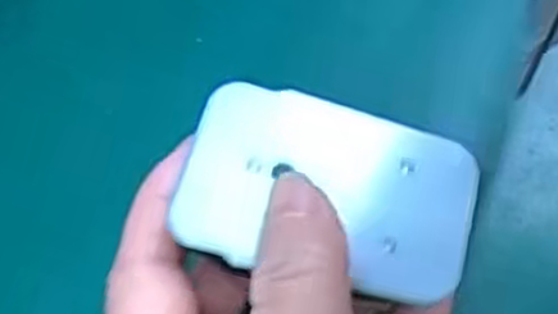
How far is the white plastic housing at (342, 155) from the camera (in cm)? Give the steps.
Endpoints: (184, 163), (473, 224)
Real span ≈ 7.2 cm
Apparent span = √((473 - 184)² + (224 - 163)²) = 295 px
Focal length ≈ 970 px
Distance = focal length · real span / apparent span = 970 · 7.2 / 295 = 23.7 cm
